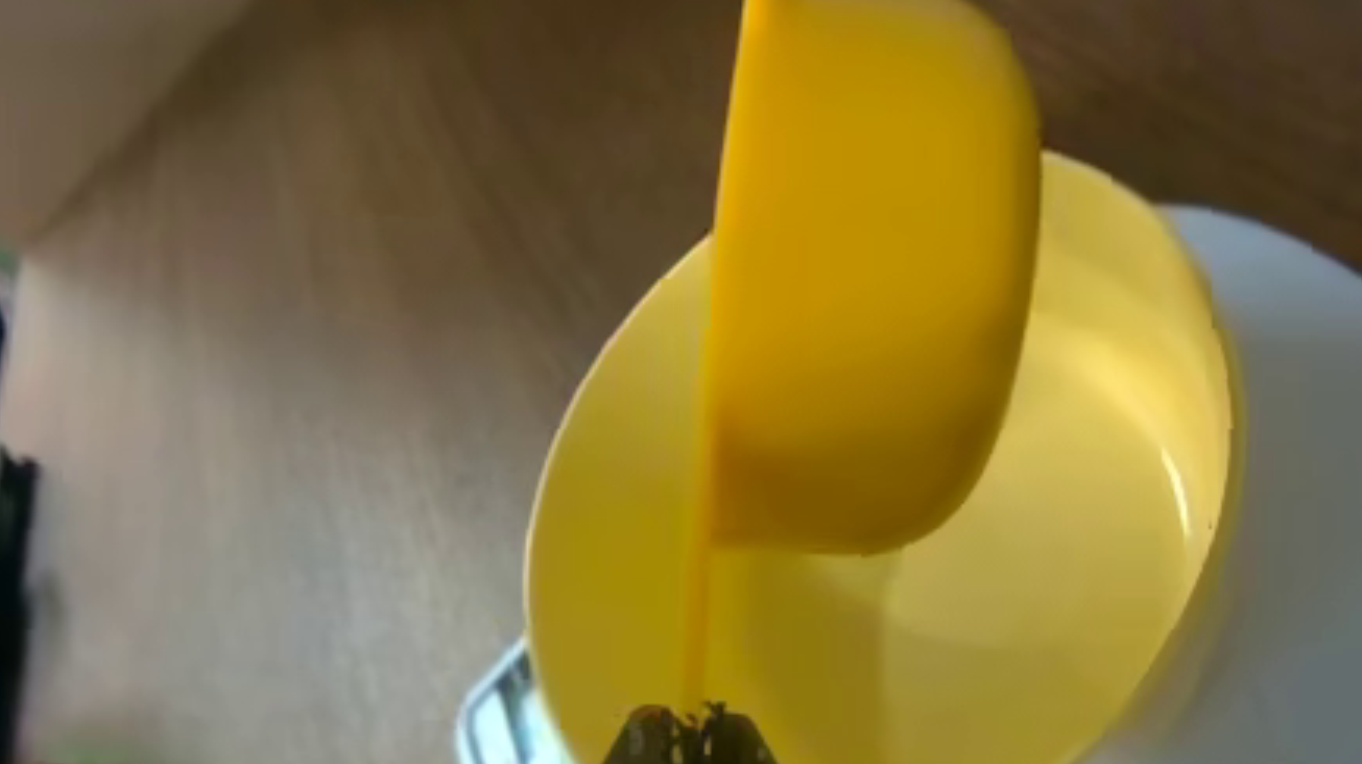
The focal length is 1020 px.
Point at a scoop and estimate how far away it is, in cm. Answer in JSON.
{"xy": [875, 239], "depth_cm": 9.8}
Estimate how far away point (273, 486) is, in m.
0.418
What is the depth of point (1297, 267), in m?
0.176
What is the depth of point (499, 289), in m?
0.393
